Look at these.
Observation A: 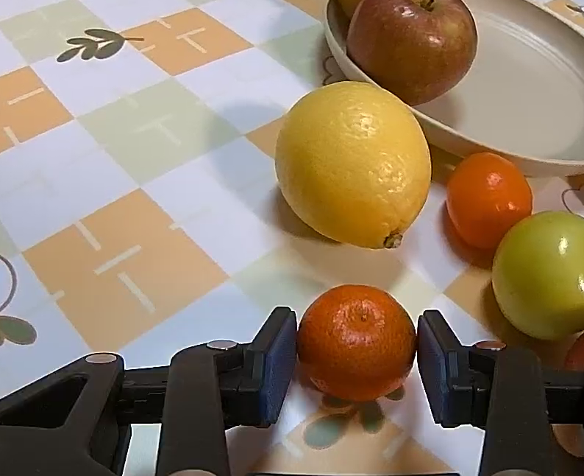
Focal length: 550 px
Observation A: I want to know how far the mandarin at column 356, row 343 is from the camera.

5.7 inches

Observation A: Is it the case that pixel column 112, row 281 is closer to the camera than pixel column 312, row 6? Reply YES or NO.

YES

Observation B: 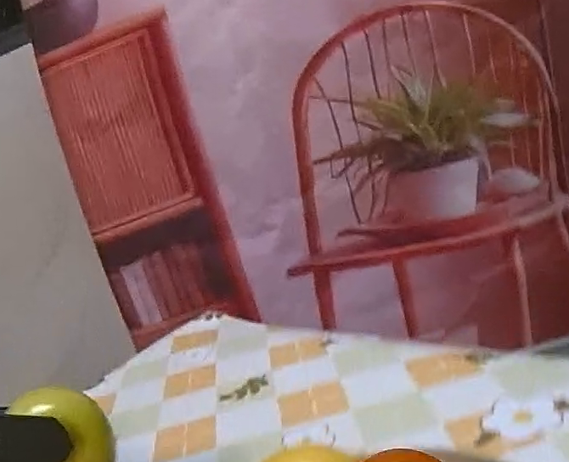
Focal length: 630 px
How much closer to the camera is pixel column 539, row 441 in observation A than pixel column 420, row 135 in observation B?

34.1 inches

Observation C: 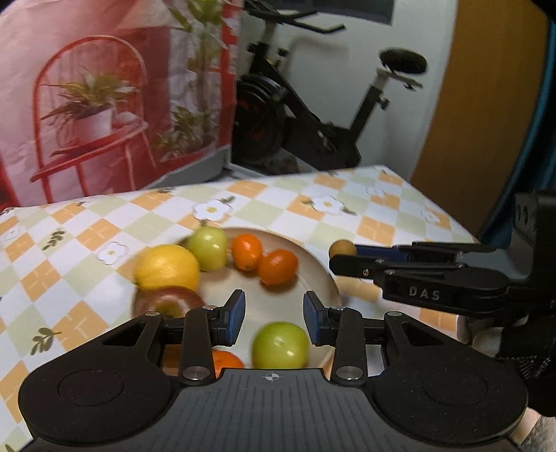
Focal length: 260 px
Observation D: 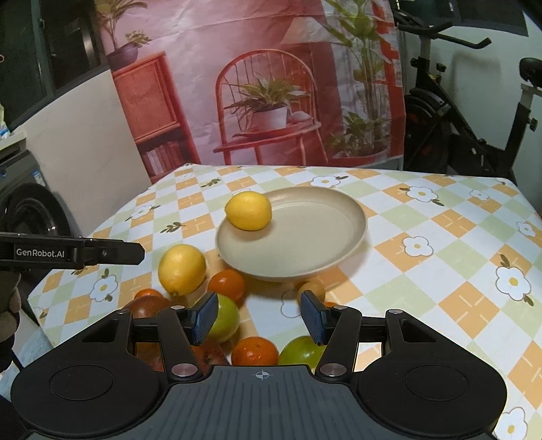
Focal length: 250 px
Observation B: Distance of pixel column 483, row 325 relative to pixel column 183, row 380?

22.9 inches

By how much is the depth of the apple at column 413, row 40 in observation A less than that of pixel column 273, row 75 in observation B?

26.8 inches

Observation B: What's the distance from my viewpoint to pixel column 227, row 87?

35.8 inches

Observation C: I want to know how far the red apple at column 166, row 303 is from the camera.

6.9 inches

